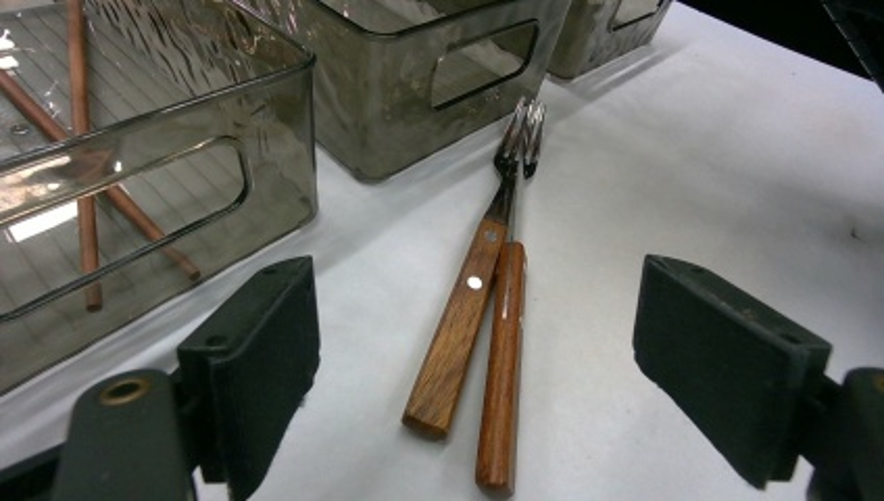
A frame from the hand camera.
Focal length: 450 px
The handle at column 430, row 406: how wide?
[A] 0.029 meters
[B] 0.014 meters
[B] 0.014 meters
